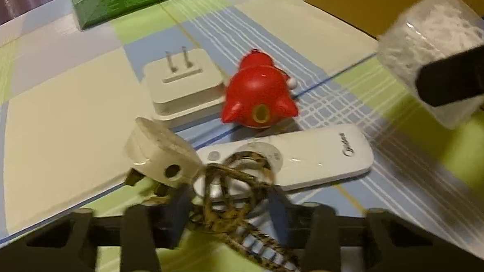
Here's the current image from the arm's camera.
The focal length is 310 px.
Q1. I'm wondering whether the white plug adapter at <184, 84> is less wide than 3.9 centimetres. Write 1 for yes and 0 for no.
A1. 0

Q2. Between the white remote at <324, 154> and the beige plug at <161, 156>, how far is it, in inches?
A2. 3.9 inches.

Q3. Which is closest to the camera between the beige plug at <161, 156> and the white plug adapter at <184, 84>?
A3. The beige plug.

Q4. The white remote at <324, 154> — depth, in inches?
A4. 7.3 inches.

